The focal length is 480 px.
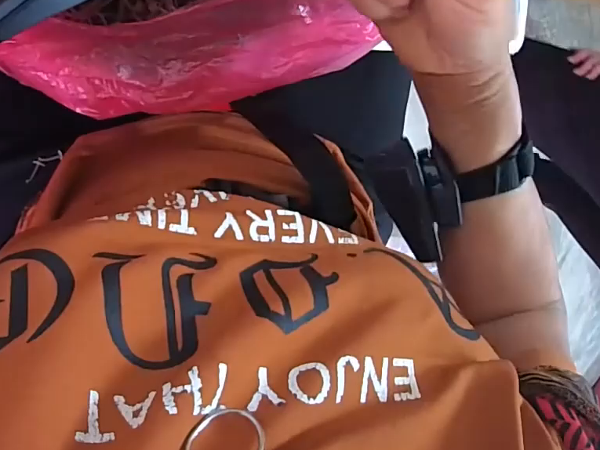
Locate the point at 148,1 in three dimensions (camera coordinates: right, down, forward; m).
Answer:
(-0.087, -0.133, 0.254)

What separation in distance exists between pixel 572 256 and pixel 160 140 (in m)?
2.112

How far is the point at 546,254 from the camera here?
288 mm

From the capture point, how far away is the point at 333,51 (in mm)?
265

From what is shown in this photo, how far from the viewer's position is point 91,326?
15.1 centimetres

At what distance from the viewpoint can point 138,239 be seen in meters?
0.201

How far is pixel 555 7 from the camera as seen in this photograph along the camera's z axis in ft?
4.152

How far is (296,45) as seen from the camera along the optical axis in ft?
0.856

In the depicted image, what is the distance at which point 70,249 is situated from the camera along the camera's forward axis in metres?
0.177

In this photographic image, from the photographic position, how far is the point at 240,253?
225mm

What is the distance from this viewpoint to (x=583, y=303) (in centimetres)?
217.8

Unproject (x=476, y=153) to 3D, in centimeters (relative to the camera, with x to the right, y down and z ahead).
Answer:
(9.7, -3.5, 24.9)

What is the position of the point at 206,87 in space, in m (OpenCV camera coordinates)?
(-0.051, -0.076, 0.255)
